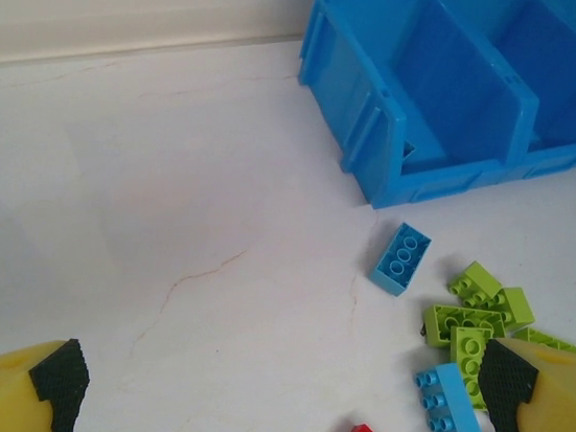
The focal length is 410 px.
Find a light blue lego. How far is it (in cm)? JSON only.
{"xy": [453, 422], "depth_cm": 29.4}
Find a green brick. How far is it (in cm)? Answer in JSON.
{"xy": [468, 341], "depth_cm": 32.9}
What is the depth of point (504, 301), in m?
0.361
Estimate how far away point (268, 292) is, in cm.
35.6
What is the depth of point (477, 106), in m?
0.429
